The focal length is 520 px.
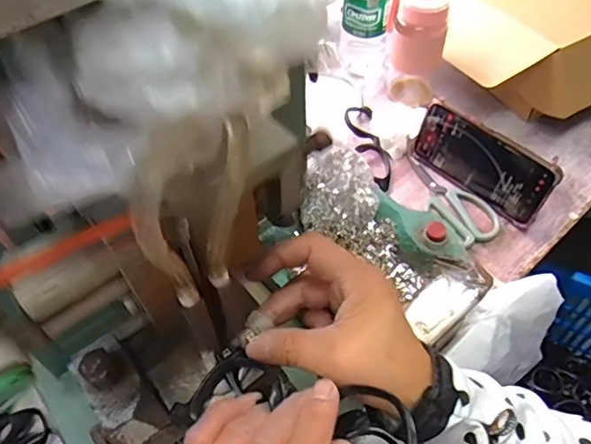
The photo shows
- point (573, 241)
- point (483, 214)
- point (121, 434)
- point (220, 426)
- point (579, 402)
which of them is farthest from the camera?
point (573, 241)

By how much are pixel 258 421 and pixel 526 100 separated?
575 millimetres

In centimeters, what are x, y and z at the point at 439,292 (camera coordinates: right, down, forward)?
(12.9, 6.4, 46.2)

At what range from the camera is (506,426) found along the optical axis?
0.935ft

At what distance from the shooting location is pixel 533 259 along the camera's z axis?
55.4 cm

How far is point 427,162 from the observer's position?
25.05 inches

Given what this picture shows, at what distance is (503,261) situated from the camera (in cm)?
55.9

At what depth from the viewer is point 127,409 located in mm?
285

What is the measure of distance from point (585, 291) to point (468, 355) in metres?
0.562

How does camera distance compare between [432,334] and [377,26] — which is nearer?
[432,334]

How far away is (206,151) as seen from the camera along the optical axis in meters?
0.177

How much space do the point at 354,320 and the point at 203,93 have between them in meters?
0.173

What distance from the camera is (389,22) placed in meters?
0.655

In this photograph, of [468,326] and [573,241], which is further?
[573,241]

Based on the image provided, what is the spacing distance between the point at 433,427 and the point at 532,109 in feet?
1.704

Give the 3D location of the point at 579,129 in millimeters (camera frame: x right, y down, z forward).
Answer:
(370, -121, 669)

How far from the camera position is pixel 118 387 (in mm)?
291

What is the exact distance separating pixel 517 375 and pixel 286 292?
0.415 metres

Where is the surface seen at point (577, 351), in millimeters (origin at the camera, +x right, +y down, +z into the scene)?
(592, 271, 1073)

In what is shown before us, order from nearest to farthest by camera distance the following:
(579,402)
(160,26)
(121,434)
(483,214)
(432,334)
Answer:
(160,26), (121,434), (432,334), (483,214), (579,402)

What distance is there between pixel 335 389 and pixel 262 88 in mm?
152

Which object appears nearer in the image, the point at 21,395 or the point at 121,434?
the point at 121,434

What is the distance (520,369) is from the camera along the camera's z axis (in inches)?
23.37
